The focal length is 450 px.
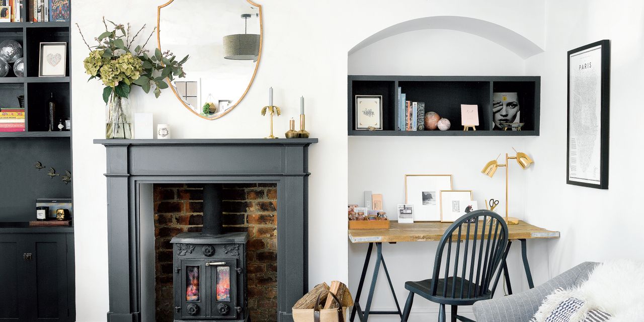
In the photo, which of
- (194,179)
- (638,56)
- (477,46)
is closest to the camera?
(638,56)

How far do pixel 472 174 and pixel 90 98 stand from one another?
110 inches

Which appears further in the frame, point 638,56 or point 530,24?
point 530,24

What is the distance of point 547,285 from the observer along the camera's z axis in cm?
216

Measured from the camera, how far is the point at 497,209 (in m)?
3.48

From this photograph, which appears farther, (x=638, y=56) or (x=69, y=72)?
(x=69, y=72)

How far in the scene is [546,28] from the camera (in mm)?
3094

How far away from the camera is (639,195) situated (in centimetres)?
224

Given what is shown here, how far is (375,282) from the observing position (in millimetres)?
2896

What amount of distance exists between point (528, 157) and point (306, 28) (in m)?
1.82

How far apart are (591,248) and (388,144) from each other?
148cm

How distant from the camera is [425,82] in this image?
3377 mm

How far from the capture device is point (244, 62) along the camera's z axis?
9.83 feet

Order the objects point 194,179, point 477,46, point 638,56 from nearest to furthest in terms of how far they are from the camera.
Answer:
point 638,56 → point 194,179 → point 477,46

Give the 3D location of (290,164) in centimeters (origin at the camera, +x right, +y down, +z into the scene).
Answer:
(-20, 2, 288)

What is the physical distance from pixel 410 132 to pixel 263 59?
112 cm

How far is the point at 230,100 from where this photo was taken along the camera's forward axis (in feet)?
9.86

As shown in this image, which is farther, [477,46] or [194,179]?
[477,46]

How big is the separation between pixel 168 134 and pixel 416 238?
68.4 inches

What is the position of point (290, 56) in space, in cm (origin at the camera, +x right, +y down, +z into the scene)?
(-21, -70, 301)

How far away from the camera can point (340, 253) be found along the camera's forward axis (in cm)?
305

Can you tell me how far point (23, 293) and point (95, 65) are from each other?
1.66m

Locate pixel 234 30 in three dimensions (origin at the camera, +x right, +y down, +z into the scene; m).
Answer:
(-0.58, -0.87, 2.99)
